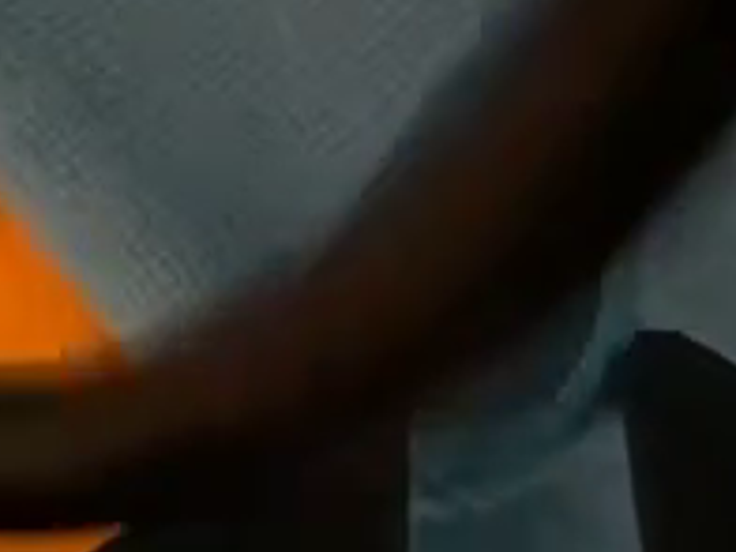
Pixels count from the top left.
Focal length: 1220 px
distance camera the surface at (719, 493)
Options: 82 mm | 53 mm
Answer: 82 mm
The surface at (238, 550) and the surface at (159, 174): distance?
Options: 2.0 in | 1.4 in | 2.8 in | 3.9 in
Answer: 2.8 in
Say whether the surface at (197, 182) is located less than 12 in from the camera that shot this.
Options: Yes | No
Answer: Yes
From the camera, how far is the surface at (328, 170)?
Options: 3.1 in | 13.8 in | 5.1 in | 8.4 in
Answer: 5.1 in
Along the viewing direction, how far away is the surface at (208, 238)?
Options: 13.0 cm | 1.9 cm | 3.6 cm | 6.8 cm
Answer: 13.0 cm
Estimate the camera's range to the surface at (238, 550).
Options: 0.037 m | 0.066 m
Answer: 0.066 m
